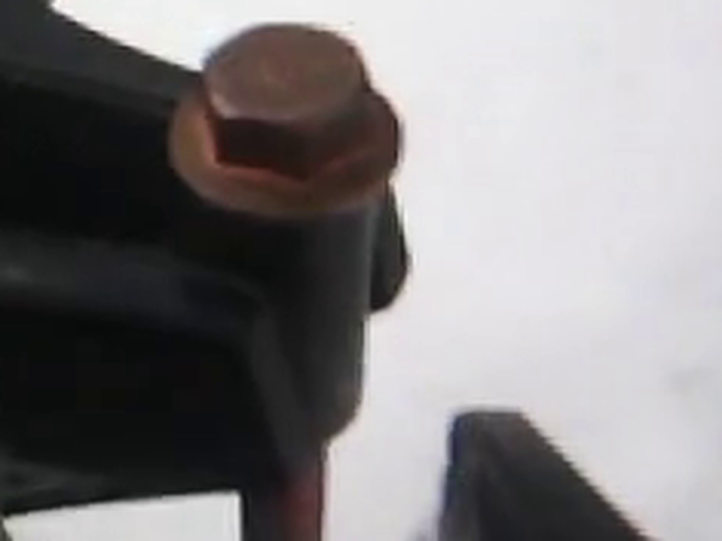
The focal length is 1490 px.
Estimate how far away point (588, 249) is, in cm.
46.2
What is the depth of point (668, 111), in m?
0.467
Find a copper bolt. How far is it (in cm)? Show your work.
Position in the image: (289, 136)
Edges: (175, 120), (396, 120)
Span in pixels = 396 - 175 = 221 px
Actual span ≈ 2.0 cm
Depth = focal length × actual span / span in pixels = 1490 × 2.0 / 221 = 13.5 cm
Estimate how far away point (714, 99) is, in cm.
45.9
